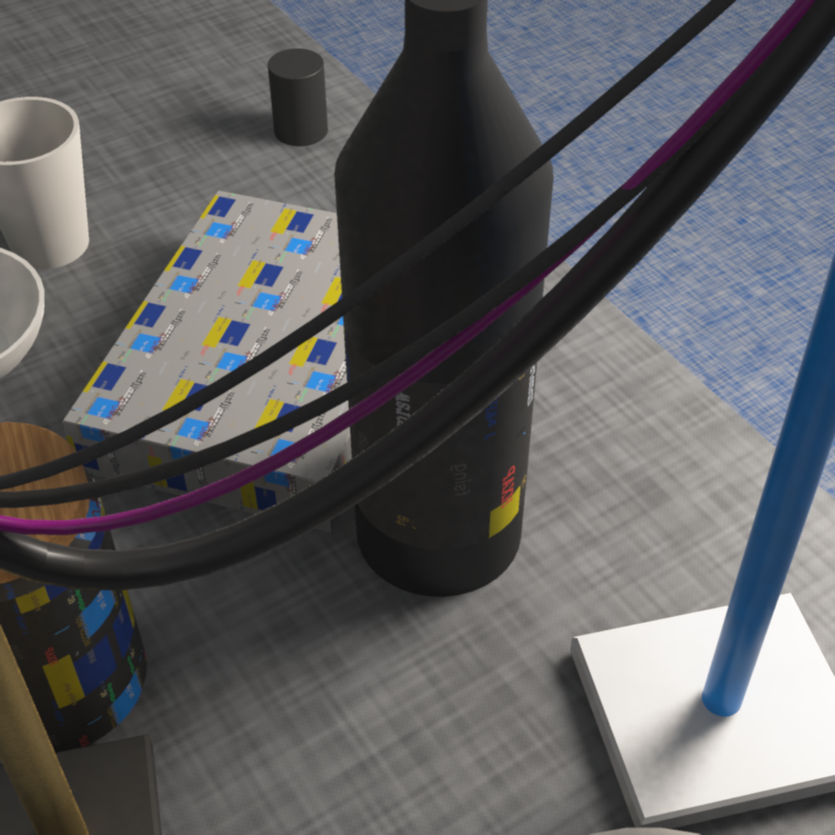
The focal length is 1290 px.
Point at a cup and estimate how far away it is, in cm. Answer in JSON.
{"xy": [42, 183], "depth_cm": 77.8}
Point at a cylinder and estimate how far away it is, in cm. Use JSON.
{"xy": [298, 97], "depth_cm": 89.4}
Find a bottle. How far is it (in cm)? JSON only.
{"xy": [384, 210], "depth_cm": 49.0}
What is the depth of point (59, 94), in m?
0.97
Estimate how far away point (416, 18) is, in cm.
45.7
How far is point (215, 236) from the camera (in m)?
0.79
